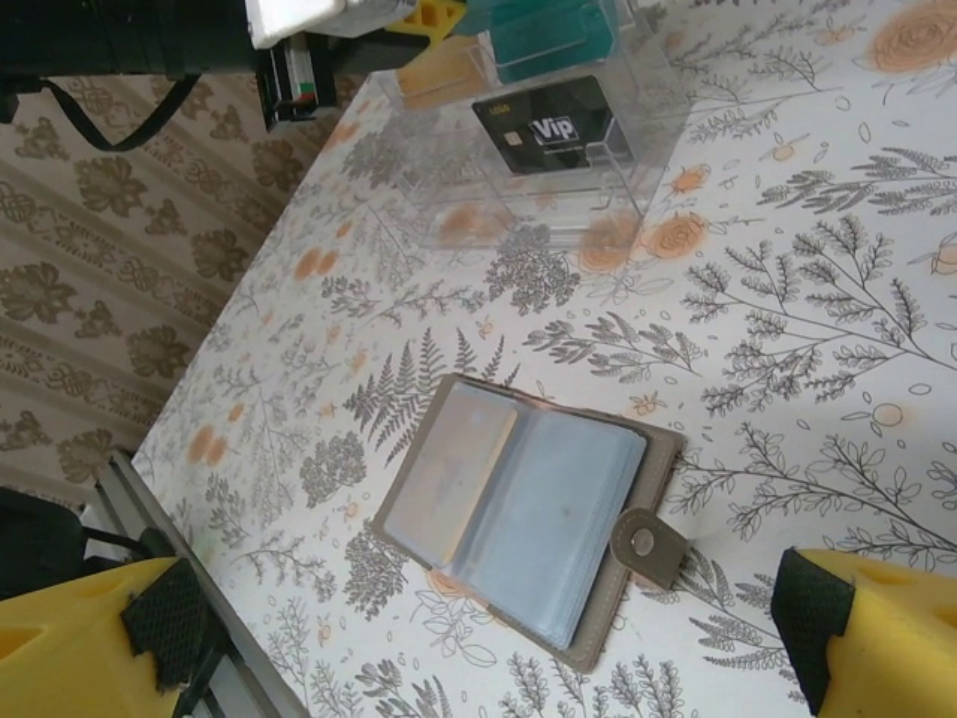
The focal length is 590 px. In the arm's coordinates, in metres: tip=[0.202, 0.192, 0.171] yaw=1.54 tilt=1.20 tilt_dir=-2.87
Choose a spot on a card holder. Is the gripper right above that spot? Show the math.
Card holder: at (513, 492)
Spot straight below the gripper: (776, 692)
Gap right in the picture ≈ -0.092 m
Gap up in the picture ≈ 0.093 m
Picture right, in the arm's axes = (cos(yaw), sin(yaw)) = (cos(1.54), sin(1.54)) = (0.031, 1.000)
Picture up, in the arm's axes = (-sin(yaw), cos(yaw)) = (-1.000, 0.031)
Move = gap right × picture right + gap up × picture up = -0.092 × (0.031, 1.000) + 0.093 × (-1.000, 0.031) = (-0.096, -0.089) m
New position = tip + move = (0.202, 0.192) + (-0.096, -0.089) = (0.106, 0.103) m
Length of the move = √((-0.096)² + (-0.089)²) = 0.131 m
Lined up (within 0.02 m)? 0.131 ≥ 0.02, so no
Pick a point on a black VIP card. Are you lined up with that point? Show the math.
Black VIP card: at (543, 127)
Spot straight below the gripper: (776, 692)
Gap right in the picture ≈ -0.026 m
Gap up in the picture ≈ 0.283 m
Picture right, in the arm's axes = (cos(yaw), sin(yaw)) = (cos(1.54), sin(1.54)) = (0.031, 1.000)
Picture up, in the arm's axes = (-sin(yaw), cos(yaw)) = (-1.000, 0.031)
Move = gap right × picture right + gap up × picture up = -0.026 × (0.031, 1.000) + 0.283 × (-1.000, 0.031) = (-0.284, -0.017) m
New position = tip + move = (0.202, 0.192) + (-0.284, -0.017) = (-0.082, 0.175) m
Length of the move = √((-0.284)² + (-0.017)²) = 0.285 m
Lined up (within 0.02 m)? 0.285 ≥ 0.02, so no
